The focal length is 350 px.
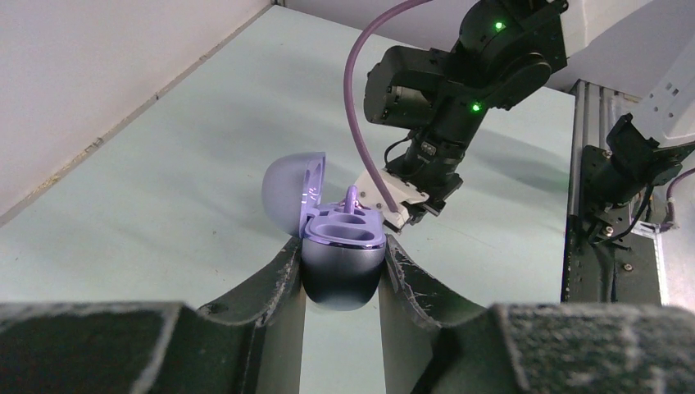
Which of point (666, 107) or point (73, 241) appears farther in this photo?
point (73, 241)

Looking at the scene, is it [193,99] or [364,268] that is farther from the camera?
[193,99]

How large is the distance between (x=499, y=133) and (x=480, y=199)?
0.164 metres

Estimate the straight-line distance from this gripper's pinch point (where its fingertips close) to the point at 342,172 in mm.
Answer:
408

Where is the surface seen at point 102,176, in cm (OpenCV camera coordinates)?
(-36.7, -3.0, 51.8)

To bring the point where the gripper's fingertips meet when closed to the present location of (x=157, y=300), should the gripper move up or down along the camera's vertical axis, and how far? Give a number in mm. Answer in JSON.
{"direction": "down", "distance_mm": 103}

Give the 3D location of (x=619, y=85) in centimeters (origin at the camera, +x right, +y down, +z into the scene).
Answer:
(56.1, -23.3, 72.8)

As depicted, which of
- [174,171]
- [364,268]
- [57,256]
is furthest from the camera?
[174,171]

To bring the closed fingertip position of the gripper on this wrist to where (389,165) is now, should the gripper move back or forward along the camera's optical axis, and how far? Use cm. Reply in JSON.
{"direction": "forward", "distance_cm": 25.2}

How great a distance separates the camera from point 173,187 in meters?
0.514

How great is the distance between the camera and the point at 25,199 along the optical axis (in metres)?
0.491

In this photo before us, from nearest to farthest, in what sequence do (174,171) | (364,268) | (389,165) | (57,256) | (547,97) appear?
(364,268) → (389,165) → (57,256) → (174,171) → (547,97)

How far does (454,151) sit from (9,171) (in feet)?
1.868

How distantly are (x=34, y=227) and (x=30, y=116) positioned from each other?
147mm

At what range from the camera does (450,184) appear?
40.1 cm

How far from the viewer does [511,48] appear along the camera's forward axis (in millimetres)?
278

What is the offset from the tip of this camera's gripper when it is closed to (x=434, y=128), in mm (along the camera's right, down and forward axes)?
(85, -87, 198)

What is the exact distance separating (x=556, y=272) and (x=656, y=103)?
9.49 inches

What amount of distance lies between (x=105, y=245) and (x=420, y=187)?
408 mm

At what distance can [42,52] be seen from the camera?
452 millimetres

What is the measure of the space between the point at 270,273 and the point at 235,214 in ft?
1.389

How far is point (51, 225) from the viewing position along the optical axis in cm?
46.6

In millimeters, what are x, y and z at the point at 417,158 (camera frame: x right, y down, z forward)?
(71, -41, 372)

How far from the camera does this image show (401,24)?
803 millimetres

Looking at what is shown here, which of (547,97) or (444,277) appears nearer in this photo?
(444,277)

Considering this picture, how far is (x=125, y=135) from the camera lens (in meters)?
0.569

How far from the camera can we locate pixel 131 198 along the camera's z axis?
0.499 meters
